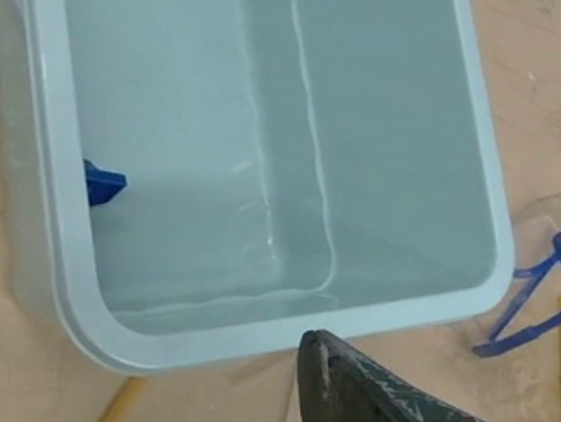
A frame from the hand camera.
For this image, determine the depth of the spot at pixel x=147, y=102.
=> 41.8 cm
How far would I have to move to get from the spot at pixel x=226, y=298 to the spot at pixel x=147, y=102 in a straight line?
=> 12.0 cm
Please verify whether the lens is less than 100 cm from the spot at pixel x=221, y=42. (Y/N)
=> Y
